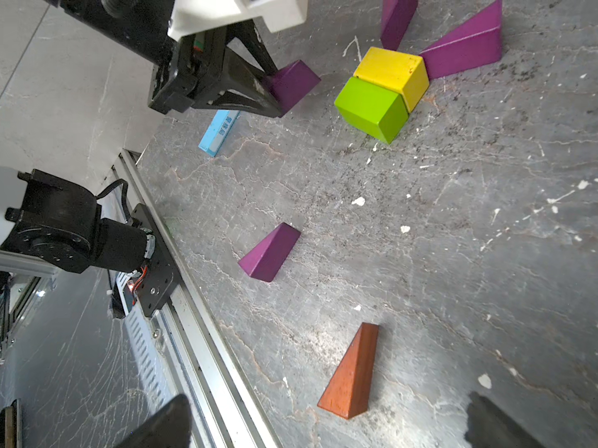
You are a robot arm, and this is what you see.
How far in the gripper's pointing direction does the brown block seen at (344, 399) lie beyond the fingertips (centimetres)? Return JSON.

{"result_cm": 6.1}

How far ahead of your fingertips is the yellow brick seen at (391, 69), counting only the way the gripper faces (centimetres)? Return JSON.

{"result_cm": 21.7}

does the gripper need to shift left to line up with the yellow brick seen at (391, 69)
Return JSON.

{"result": false}

